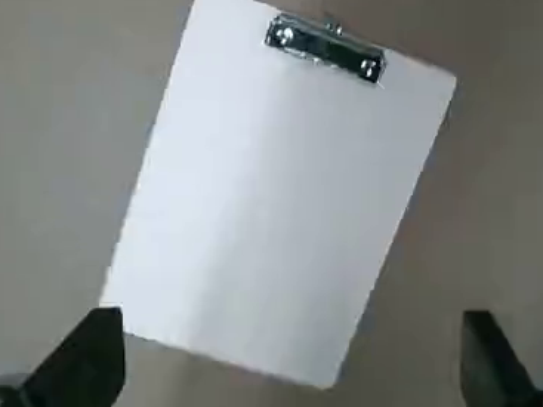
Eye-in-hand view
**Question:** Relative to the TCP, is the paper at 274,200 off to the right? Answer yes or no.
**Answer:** No

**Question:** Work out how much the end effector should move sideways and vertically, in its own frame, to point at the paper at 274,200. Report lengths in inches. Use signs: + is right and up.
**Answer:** (-1.6, -1.9)

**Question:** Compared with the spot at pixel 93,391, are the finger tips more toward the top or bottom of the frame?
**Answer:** Top

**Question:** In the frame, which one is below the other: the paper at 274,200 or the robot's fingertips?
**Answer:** The robot's fingertips

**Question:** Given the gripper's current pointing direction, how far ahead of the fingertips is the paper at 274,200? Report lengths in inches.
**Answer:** 12.9

